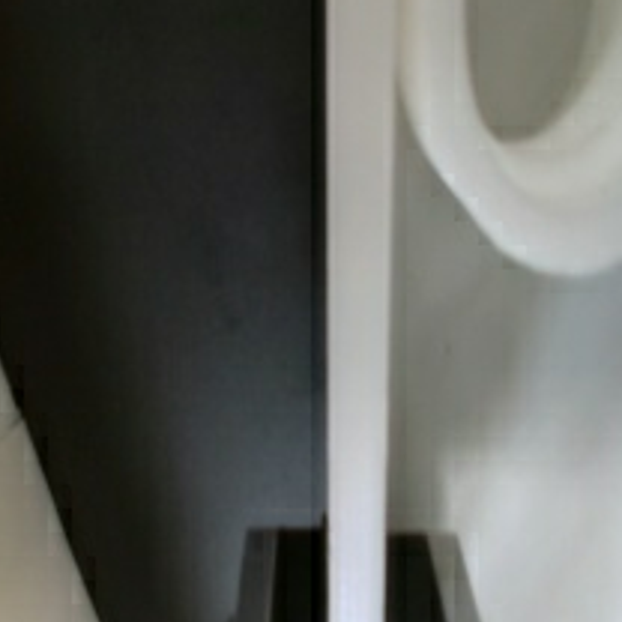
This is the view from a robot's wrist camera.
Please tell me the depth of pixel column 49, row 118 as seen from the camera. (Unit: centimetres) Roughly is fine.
9 centimetres
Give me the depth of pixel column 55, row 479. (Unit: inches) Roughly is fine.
4 inches
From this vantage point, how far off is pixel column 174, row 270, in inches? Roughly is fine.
4 inches
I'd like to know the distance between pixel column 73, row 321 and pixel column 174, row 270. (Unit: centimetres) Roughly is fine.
2 centimetres
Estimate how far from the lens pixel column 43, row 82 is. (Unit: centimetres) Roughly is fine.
9 centimetres
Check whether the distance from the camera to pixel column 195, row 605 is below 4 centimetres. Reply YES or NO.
NO
